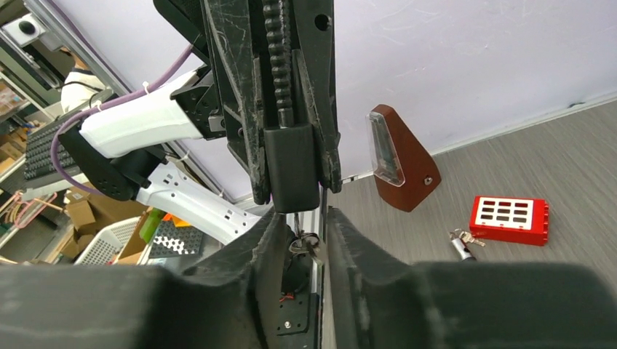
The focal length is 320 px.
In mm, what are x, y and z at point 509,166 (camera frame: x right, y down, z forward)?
(368, -16, 577)

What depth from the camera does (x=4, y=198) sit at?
2931 millimetres

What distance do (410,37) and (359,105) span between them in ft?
0.555

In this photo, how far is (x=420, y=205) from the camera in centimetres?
60.8

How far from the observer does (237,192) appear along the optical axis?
902 millimetres

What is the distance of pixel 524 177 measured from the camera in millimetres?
548

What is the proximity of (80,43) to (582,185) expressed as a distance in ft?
3.102

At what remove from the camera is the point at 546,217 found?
457mm

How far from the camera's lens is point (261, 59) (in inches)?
5.65

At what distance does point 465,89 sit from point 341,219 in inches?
25.77

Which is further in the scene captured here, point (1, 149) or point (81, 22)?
point (1, 149)

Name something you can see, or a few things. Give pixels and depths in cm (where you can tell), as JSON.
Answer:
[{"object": "key", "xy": [295, 220]}, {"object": "lock", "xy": [291, 167], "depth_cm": 11.6}]

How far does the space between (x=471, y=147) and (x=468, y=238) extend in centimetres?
22.8

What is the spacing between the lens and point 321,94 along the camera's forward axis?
0.131 meters

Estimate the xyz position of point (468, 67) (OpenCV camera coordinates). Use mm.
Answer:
(320, -218, 630)

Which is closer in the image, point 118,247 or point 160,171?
point 160,171

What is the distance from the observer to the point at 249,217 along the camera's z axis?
511 millimetres

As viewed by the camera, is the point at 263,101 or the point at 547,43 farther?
the point at 547,43
